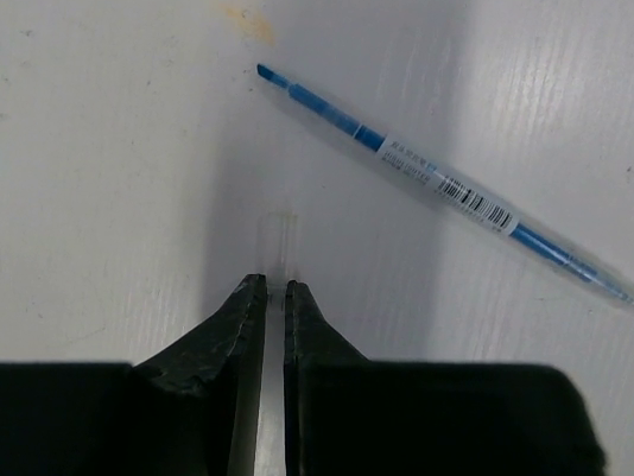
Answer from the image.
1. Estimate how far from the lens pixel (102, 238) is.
0.149 m
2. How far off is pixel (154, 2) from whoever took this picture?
0.144 m
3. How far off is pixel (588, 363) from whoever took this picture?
0.156 m
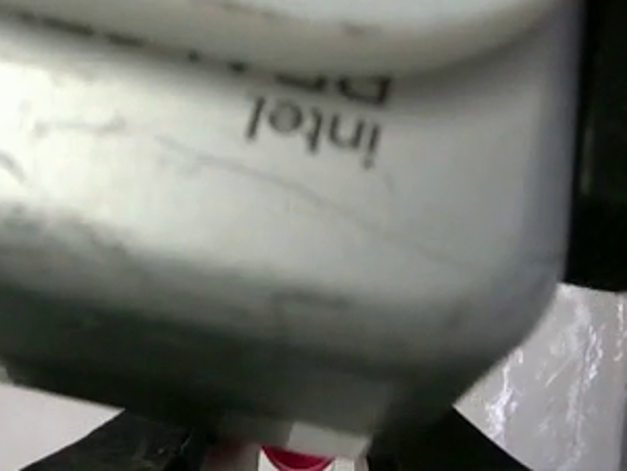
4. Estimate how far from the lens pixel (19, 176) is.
0.039 m
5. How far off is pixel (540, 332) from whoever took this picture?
0.372 m
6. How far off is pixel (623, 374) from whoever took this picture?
0.345 m
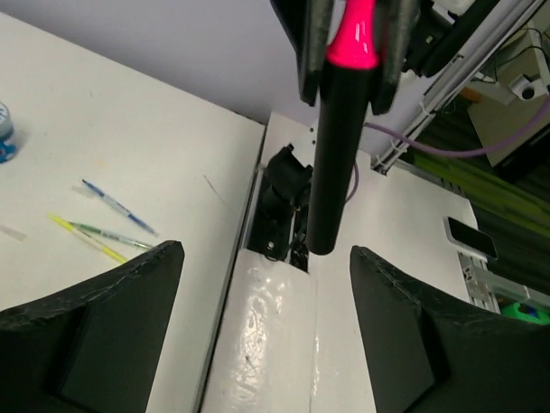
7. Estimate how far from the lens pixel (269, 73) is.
0.773 m
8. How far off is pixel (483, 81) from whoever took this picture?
0.745 m
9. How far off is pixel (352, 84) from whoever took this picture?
0.104 m
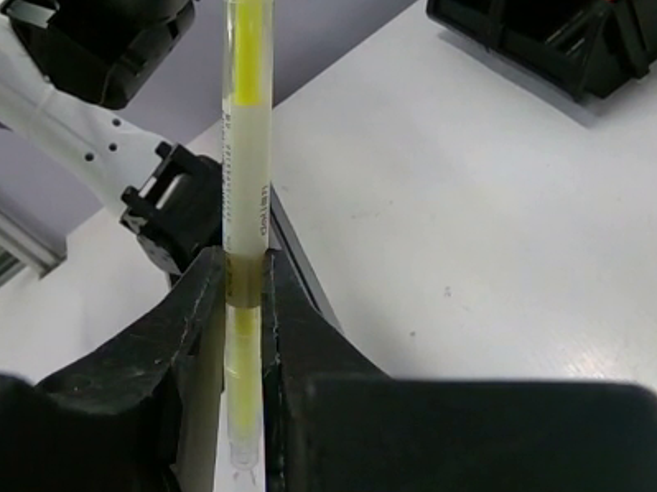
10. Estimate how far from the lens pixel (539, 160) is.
0.513 m
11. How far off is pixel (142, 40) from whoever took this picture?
0.300 m
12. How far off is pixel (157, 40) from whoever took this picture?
0.312 m
